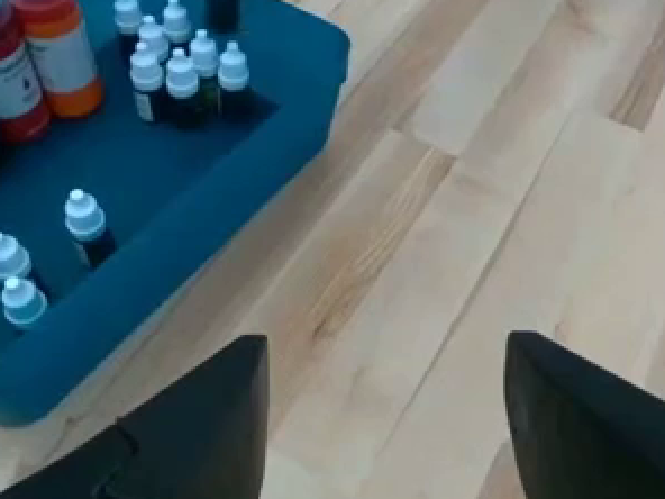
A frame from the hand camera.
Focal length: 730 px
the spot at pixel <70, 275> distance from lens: 36.5cm
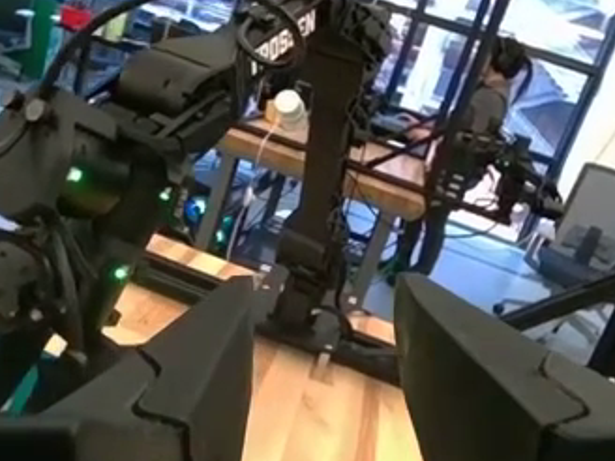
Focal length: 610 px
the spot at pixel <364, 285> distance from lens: 222.0cm
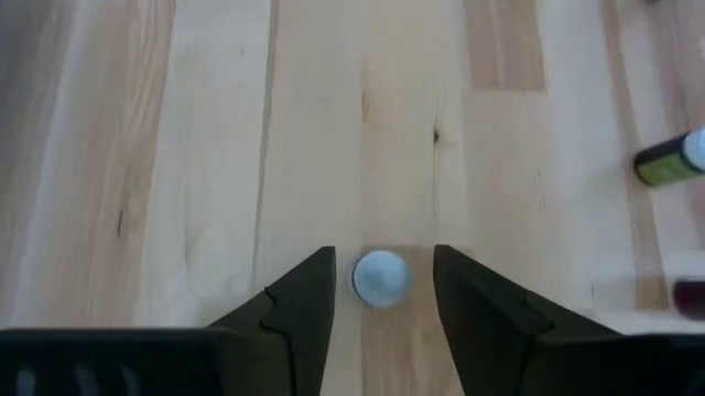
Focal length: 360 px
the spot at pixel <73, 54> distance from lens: 15.7cm
